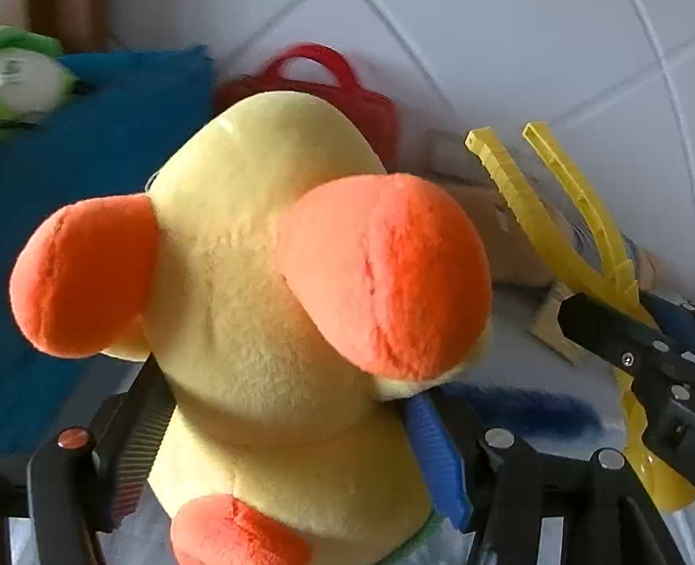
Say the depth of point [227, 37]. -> 59.6 cm, roughly.
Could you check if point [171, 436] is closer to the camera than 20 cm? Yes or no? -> yes
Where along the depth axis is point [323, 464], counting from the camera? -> 9.4 cm, roughly.
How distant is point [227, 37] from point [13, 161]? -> About 52.1 cm.
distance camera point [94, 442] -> About 6.7 cm from the camera.
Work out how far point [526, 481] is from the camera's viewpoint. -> That's 6.8 cm.
